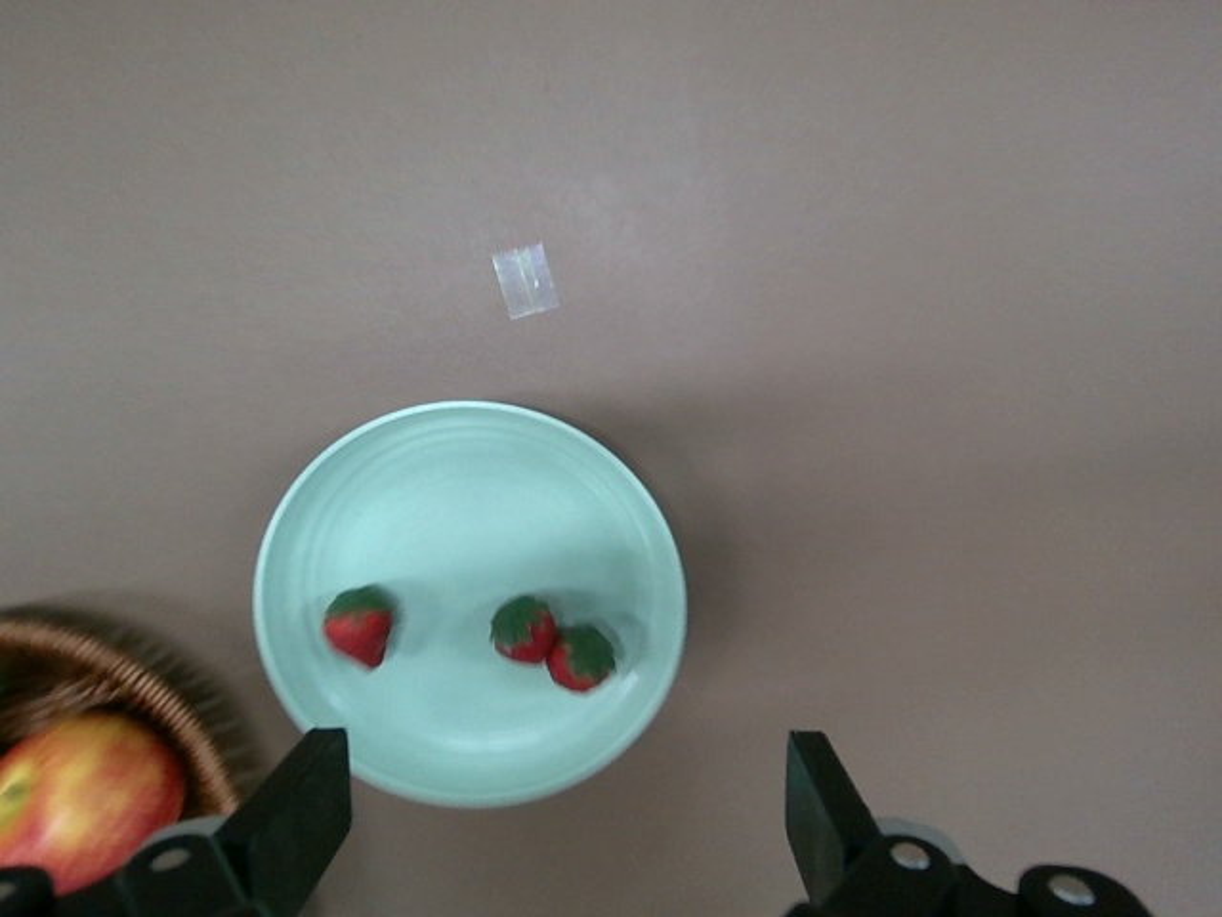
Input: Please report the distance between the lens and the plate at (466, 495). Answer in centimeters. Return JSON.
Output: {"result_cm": 35.5}
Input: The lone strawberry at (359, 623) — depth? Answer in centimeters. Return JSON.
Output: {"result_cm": 33.8}
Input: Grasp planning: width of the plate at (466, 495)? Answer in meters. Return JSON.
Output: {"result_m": 0.200}
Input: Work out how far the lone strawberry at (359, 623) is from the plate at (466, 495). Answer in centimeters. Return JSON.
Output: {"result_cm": 7.6}
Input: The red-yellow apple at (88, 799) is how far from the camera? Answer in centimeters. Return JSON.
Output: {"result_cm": 30.4}
